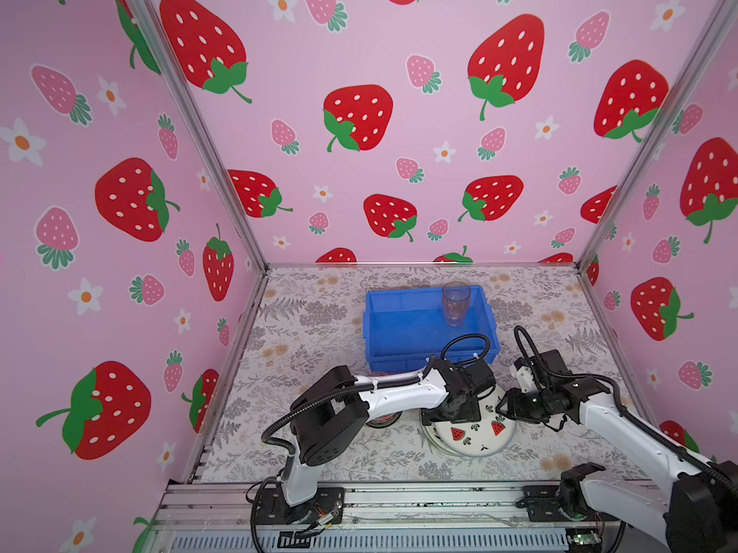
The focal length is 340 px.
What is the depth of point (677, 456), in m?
0.457
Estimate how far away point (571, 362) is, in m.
0.992
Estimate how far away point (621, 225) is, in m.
1.089
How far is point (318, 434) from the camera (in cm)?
47.6
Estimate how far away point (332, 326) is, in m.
1.078
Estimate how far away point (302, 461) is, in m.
0.498
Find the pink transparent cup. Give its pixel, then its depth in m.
(456, 295), 1.048 m
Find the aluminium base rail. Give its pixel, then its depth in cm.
(189, 517), 74.3 cm
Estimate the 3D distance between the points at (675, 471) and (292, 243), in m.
1.155
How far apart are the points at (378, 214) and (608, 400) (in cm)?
82.4
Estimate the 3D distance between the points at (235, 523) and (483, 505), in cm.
55.1
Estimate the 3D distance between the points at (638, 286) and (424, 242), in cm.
67.2
